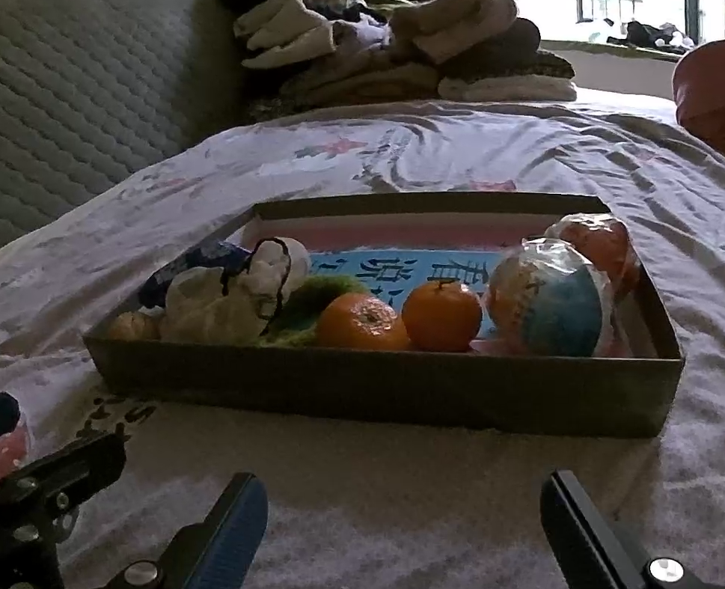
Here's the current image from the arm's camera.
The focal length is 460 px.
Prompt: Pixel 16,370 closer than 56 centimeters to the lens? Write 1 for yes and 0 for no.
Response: 1

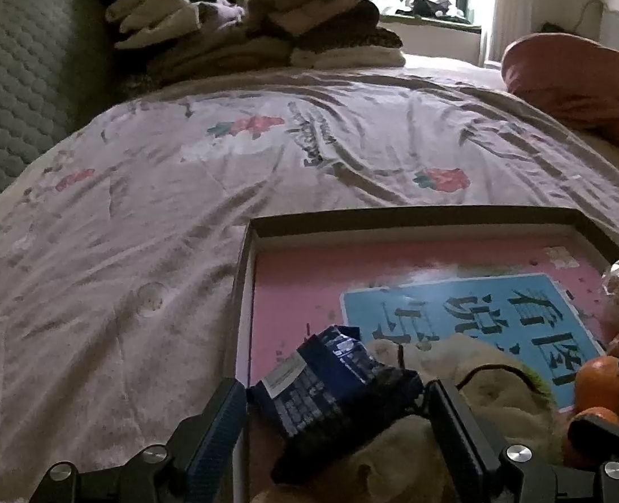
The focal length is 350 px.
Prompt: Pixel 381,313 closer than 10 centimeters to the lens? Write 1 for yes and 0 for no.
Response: 0

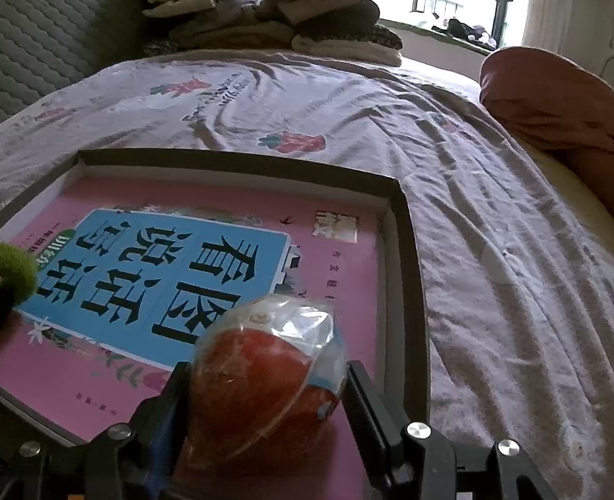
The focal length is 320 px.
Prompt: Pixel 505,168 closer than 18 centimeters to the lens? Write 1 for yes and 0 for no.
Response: 0

